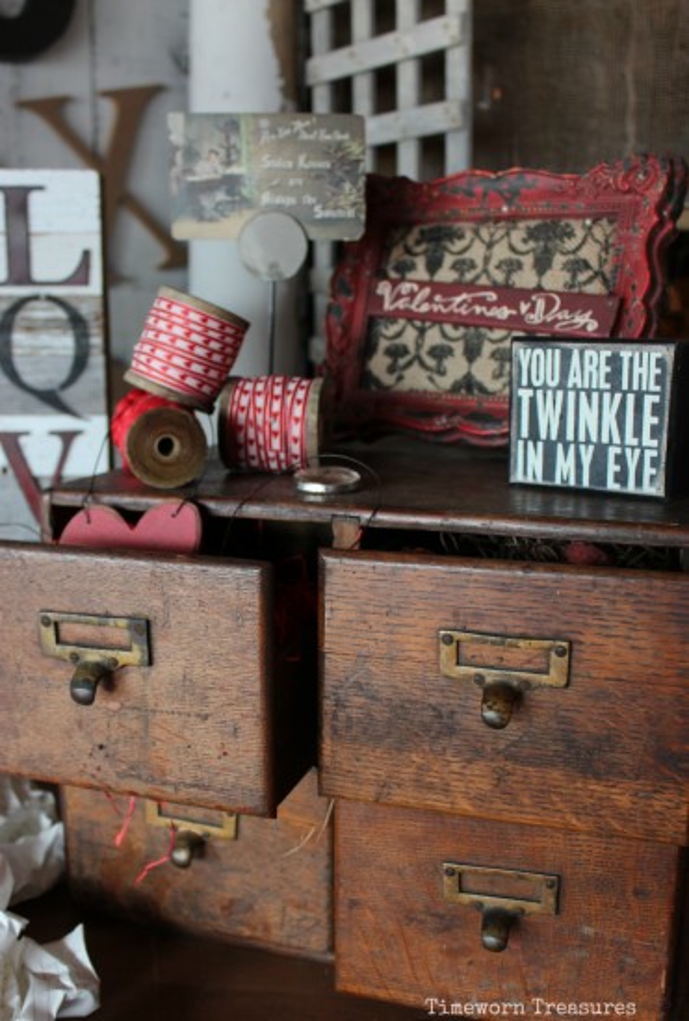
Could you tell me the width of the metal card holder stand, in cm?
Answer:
I'd put it at 3.9 cm.
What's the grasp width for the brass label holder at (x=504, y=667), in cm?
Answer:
About 6.0 cm, judging by the image.
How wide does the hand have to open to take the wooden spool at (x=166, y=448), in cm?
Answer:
I'd put it at 4.4 cm.
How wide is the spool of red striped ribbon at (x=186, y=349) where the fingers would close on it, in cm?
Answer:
About 5.3 cm.
